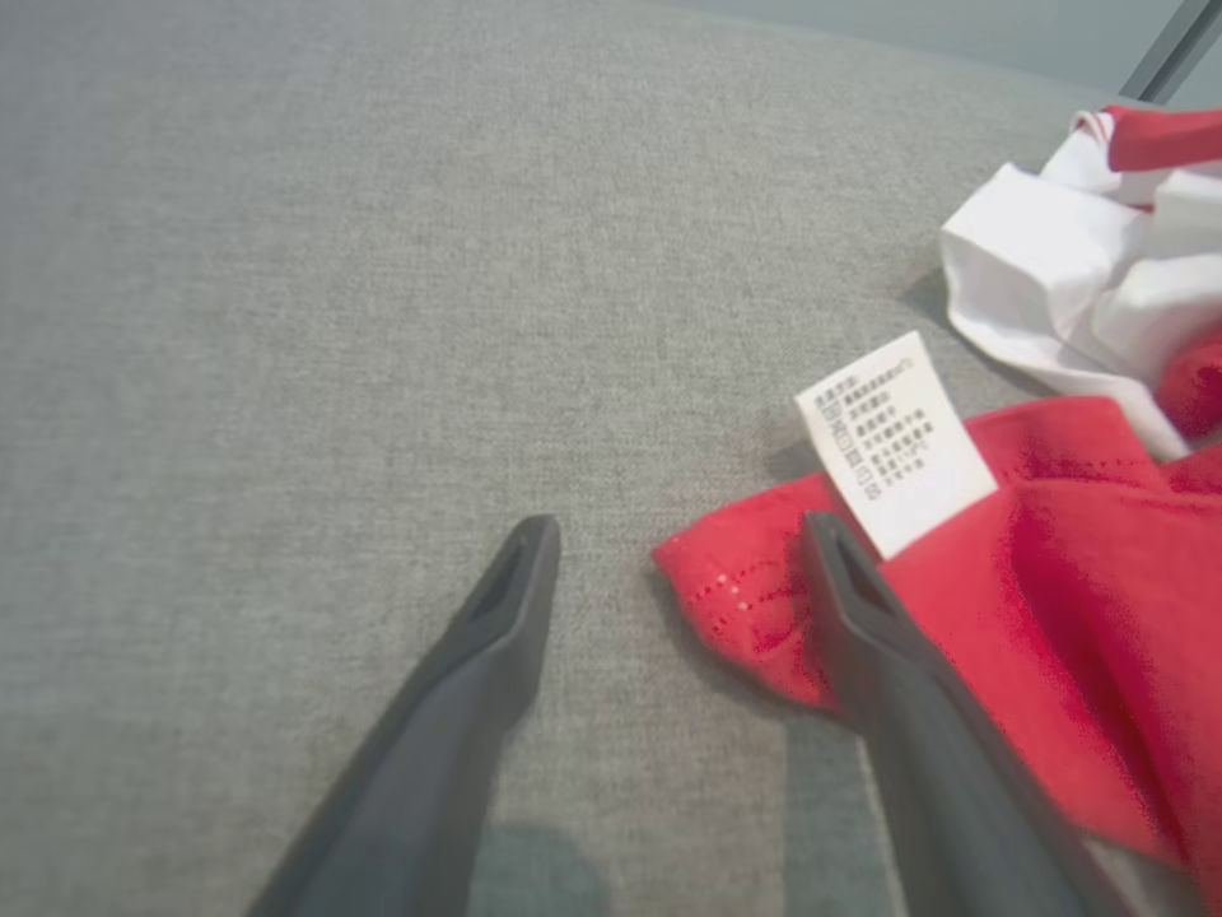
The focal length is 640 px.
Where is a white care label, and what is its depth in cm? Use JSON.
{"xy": [894, 441], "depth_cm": 10.8}
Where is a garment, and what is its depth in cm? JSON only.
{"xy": [1212, 613], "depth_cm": 8.8}
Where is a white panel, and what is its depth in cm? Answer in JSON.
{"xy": [1049, 279], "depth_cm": 13.0}
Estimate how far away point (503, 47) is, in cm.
20.5
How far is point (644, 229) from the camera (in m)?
0.158
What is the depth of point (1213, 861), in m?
0.080
